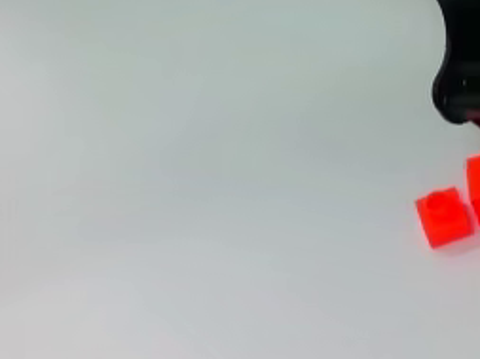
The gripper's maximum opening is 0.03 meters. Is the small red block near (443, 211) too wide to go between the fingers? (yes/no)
no

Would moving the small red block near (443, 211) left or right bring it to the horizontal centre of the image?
left

